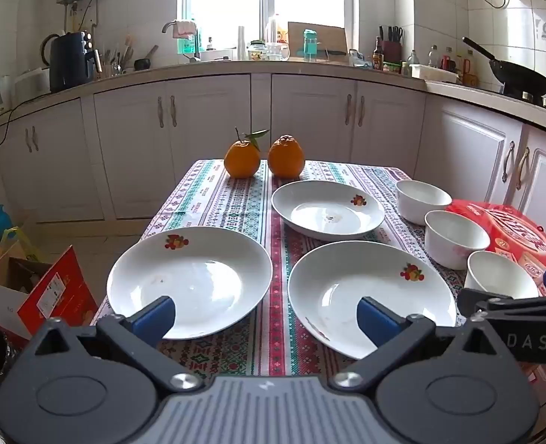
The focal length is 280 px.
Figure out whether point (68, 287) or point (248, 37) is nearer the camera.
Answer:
point (68, 287)
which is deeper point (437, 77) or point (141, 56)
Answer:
point (141, 56)
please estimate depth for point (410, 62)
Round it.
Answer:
around 123 cm
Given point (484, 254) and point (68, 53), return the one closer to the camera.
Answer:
point (484, 254)
